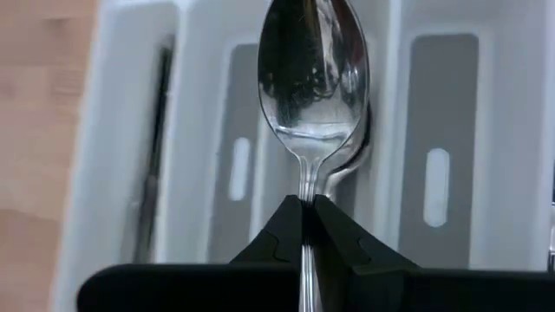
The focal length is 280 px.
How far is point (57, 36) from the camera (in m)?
0.274
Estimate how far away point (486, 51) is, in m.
0.144
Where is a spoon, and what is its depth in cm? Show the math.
Location: (313, 55)
Endpoints: (261, 104), (365, 104)
Size in pixels = 365 − 261 = 104 px
Real size ≈ 4.0 cm
Distance = focal length × real size ÷ size in pixels = 280 × 4.0 ÷ 104 = 10.8 cm
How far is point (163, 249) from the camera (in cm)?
16.5
